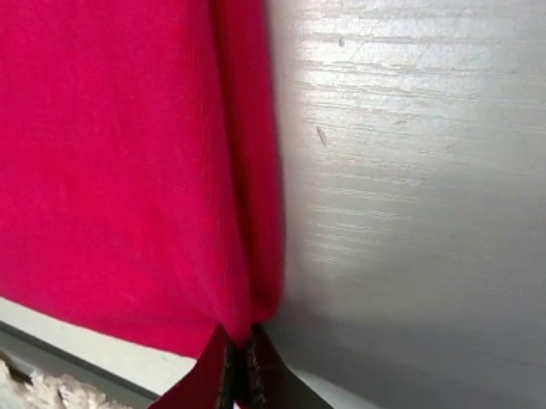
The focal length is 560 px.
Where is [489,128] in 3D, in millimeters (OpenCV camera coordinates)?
(34, -12, 90)

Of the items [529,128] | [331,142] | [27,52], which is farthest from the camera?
[27,52]

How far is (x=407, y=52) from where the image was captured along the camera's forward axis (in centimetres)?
9.2

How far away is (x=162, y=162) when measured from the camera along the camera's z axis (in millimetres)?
124

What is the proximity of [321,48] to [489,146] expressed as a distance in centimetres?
3.3

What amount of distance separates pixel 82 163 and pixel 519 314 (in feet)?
0.353

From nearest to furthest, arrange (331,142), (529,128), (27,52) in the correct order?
(529,128) → (331,142) → (27,52)

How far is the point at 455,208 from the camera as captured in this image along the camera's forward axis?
0.325 feet

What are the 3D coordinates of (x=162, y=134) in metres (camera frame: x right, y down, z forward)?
(-0.024, -0.015, 0.120)

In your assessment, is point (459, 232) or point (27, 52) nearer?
point (459, 232)

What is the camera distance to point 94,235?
0.154m

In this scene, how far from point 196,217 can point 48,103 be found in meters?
0.051

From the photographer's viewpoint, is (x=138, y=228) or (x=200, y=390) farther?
(x=138, y=228)

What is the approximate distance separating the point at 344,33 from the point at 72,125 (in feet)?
0.246

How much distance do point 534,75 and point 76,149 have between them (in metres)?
0.105

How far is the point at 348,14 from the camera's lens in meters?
0.095

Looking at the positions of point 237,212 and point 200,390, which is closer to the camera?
point 200,390

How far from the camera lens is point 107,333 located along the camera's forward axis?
0.582 feet

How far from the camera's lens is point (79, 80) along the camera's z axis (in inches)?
5.09

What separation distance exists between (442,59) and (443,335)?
5.5 centimetres

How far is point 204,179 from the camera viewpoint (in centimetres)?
11.6

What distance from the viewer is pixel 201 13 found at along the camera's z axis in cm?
10.4

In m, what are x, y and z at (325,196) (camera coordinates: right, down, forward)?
(0.011, -0.002, 0.113)
